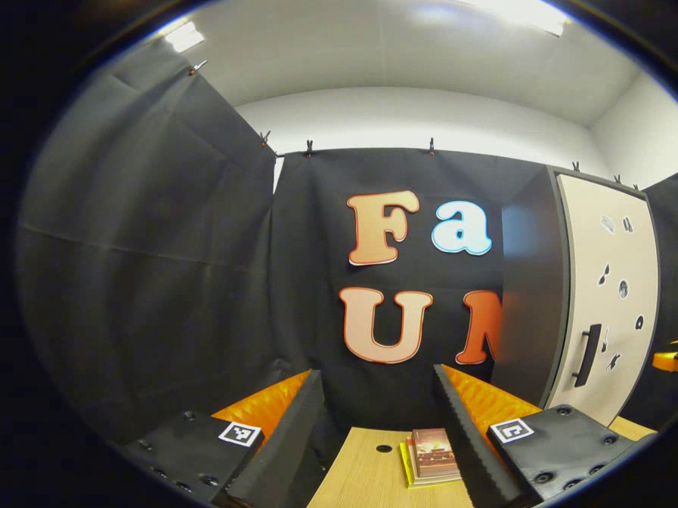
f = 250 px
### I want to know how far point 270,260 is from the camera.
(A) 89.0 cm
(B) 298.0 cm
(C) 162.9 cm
A

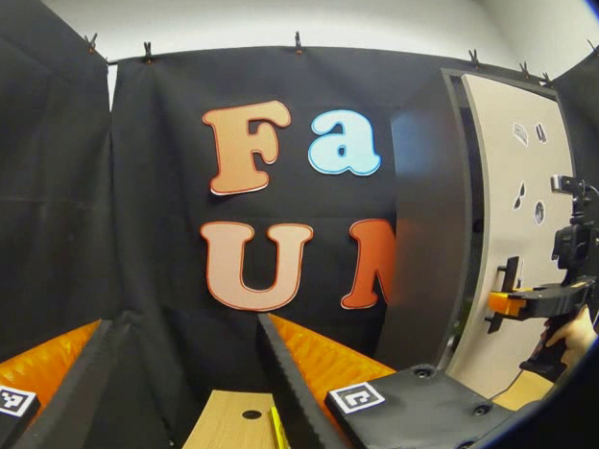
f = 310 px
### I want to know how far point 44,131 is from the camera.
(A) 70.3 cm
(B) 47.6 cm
B

